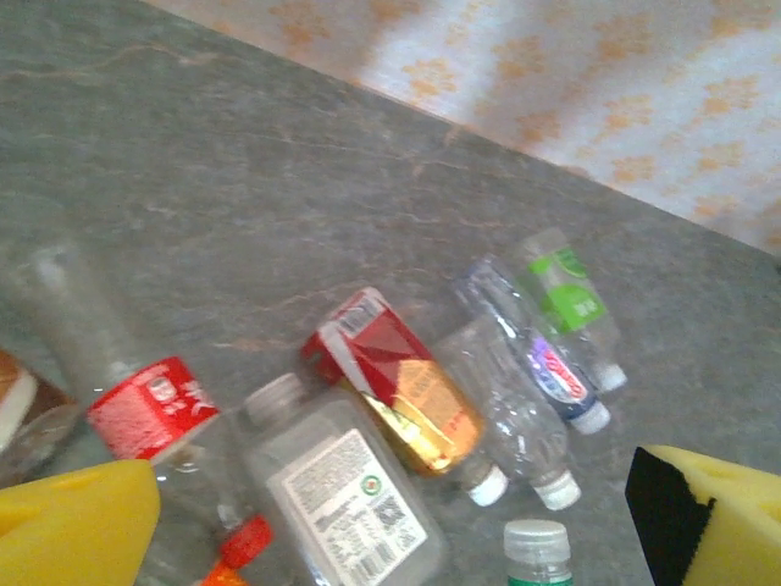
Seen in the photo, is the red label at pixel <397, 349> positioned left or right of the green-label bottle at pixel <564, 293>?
Left
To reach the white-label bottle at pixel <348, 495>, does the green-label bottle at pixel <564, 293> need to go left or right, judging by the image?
Left
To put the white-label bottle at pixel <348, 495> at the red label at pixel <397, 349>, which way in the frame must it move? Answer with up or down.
Up
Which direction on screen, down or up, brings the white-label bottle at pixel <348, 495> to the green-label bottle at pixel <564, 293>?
Up
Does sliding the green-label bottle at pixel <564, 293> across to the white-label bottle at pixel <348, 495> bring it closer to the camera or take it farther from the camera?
Closer
